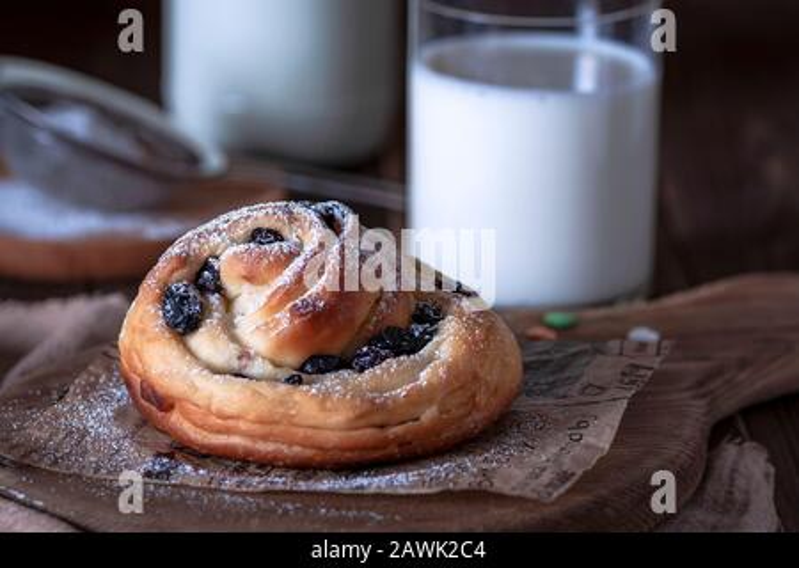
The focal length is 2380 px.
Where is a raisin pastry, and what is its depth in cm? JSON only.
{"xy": [308, 348], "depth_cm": 57.9}
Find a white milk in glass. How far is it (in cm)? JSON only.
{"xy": [538, 160], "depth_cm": 73.6}
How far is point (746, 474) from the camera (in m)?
0.61
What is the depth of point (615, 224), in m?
0.75
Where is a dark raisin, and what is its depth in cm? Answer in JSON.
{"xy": [181, 307], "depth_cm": 58.8}
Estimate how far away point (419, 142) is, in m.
0.77
